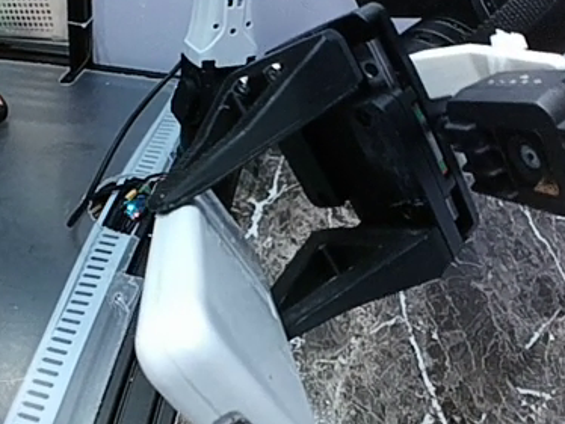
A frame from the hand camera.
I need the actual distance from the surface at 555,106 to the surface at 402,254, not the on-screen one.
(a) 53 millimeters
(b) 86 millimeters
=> (b)
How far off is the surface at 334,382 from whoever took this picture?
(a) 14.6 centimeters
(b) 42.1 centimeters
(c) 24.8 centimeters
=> (b)
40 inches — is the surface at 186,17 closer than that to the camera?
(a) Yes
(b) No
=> (a)
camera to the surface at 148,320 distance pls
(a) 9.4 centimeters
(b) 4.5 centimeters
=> (a)
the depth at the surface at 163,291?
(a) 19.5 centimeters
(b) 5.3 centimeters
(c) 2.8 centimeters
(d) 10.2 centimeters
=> (d)
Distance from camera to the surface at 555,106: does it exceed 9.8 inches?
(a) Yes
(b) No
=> (b)
